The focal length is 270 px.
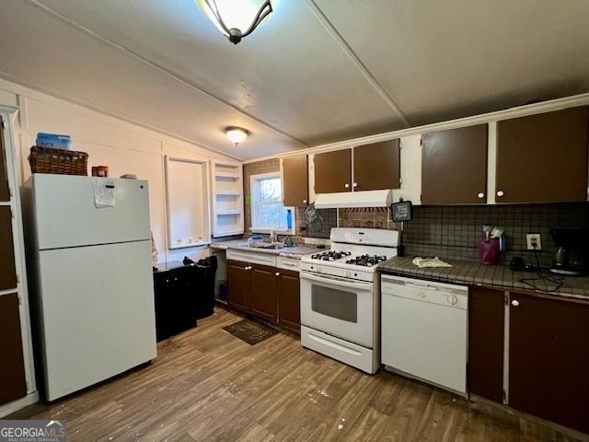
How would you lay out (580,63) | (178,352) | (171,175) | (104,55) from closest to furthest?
1. (580,63)
2. (104,55)
3. (178,352)
4. (171,175)

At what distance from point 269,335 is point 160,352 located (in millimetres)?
1111

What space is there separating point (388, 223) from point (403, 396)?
155cm

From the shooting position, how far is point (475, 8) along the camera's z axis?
1.34 meters

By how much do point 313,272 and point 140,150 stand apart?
2561 millimetres

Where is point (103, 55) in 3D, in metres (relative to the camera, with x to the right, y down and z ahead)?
(-1.45, -1.25, 2.02)

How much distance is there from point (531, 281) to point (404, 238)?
1.08 m

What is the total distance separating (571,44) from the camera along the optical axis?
4.85 feet

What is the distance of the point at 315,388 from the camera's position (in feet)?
6.93

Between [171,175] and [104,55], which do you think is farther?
[171,175]

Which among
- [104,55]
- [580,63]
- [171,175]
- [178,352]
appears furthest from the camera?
[171,175]

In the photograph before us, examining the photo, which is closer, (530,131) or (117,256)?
(530,131)

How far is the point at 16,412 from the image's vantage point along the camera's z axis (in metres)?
1.87

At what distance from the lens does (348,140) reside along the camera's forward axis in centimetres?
289

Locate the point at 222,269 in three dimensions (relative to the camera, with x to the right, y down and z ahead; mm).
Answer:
(-1140, 762, 4195)

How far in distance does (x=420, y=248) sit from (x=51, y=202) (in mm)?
3086

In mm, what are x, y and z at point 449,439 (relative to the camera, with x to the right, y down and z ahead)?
(945, 1332, 1620)

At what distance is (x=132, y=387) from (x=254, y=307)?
1.43 m

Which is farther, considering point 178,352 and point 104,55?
point 178,352

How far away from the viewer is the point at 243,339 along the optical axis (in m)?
2.90

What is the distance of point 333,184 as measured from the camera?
9.39 ft

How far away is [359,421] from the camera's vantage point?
1.78 meters

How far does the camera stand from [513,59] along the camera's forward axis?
1627 millimetres
